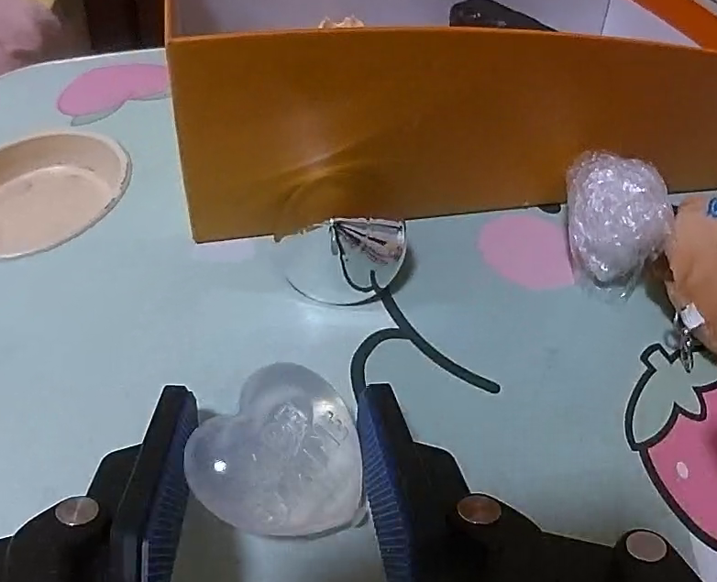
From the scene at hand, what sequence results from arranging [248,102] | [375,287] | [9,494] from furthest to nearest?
[375,287] > [248,102] > [9,494]

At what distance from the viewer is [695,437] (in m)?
0.133

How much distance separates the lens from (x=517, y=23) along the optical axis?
21.0cm

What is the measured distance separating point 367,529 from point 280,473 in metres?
0.022

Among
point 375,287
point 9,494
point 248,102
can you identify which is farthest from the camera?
point 375,287

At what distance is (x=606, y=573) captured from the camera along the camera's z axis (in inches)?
2.83

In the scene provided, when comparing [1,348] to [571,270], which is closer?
[1,348]

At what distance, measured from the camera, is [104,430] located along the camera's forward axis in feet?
0.395

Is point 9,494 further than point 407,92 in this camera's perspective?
No

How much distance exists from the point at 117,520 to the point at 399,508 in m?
0.043

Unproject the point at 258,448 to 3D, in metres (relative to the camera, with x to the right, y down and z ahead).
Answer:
(-0.021, 0.034, 0.116)

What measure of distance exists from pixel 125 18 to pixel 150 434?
748 mm

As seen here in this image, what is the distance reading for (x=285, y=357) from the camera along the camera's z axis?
0.460 feet

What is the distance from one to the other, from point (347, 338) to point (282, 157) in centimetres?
5.1

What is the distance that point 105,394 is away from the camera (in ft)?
0.416

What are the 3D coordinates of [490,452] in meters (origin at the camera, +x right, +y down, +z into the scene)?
(0.032, 0.038, 0.128)

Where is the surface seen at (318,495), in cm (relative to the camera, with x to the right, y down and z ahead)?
(-0.8, 4.4, 11.4)

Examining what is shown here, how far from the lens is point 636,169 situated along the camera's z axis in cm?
15.9

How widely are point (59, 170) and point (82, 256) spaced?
0.223 ft

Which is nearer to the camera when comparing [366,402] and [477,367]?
[366,402]

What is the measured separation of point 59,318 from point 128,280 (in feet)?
0.077

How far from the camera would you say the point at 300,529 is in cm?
10.9

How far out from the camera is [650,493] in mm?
121
